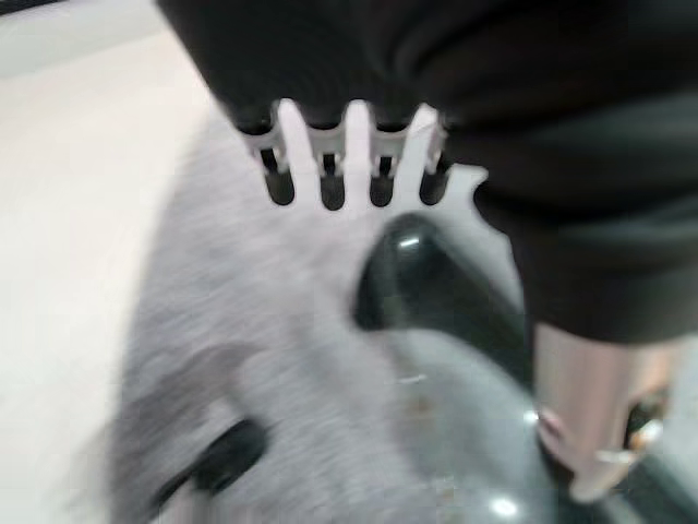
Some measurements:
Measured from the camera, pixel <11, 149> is 0.642 m away.
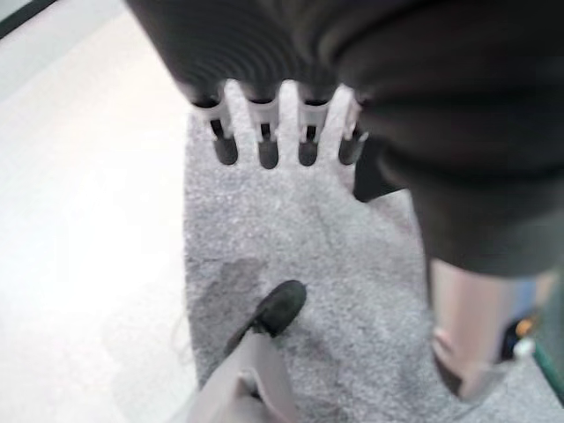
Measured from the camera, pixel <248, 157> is 0.687 m away.
